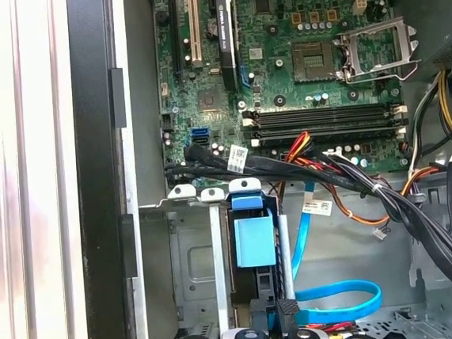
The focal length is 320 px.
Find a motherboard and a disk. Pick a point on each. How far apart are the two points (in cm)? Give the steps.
Motherboard: at (317, 80), depth ≈ 31.6 cm
Disk: at (256, 241), depth ≈ 16.9 cm
Offset across the image ≈ 15.4 cm
Depth offset = 31.6 - 16.9 = 14.7 cm
Distance = √(offset across the image² + depth offset²) = √(15.4² + 14.7²) = 21.3 cm
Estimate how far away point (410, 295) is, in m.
0.322
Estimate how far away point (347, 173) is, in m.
0.257
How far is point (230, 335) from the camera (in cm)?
11.8
